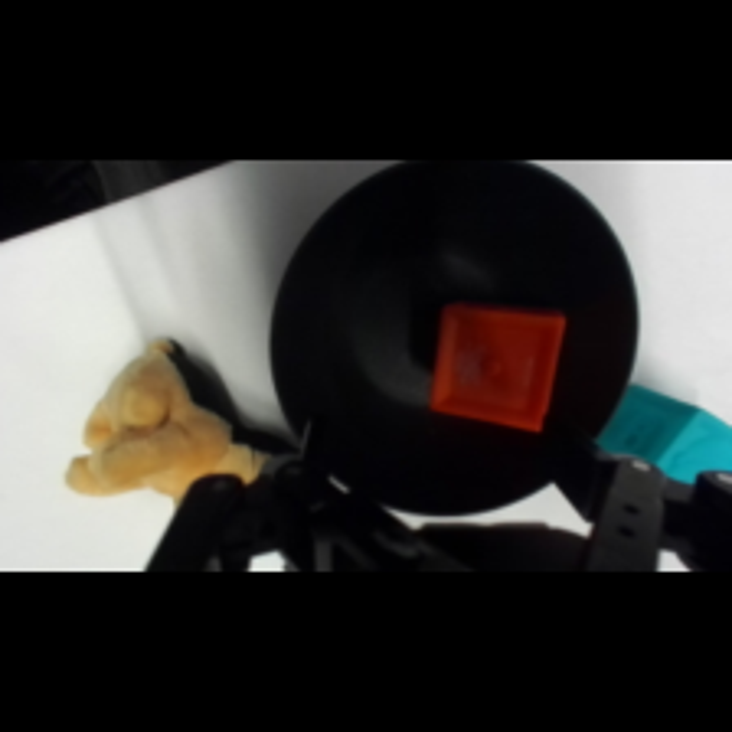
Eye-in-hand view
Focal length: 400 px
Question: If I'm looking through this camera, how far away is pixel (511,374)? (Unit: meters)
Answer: 0.199 meters.

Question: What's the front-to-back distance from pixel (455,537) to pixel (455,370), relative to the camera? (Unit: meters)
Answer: 0.119 meters.

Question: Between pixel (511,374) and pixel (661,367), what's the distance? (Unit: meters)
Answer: 0.135 meters.

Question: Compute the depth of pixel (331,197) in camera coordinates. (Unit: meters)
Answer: 0.229 meters.

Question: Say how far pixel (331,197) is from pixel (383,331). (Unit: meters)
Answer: 0.084 meters.

